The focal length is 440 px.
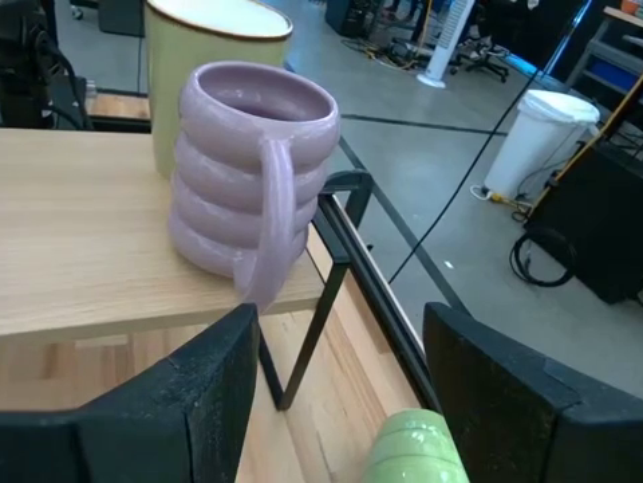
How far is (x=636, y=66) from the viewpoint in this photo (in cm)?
353.0

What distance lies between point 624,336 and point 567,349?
0.427 m

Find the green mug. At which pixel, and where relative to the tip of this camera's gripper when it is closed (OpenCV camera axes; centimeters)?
(417, 450), offset (5.9, 12.4, 18.9)

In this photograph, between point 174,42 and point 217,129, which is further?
point 174,42

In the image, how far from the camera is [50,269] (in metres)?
0.235

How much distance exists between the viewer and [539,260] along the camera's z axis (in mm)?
2443

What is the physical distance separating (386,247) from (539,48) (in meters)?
3.848

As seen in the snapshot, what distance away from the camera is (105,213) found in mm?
277

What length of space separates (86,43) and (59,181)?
10.850 ft

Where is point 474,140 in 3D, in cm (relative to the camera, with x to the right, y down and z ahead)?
(120.3, -79.6, 345.7)

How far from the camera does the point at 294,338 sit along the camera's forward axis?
422 mm

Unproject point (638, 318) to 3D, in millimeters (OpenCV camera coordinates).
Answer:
(1646, 401, 2302)

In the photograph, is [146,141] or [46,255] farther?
[146,141]

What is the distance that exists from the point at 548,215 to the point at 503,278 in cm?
50.5

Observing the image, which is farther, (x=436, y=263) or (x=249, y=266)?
(x=436, y=263)

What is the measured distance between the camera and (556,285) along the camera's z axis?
7.490 ft

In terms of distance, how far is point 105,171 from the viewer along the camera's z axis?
0.309m

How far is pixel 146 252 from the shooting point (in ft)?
0.864
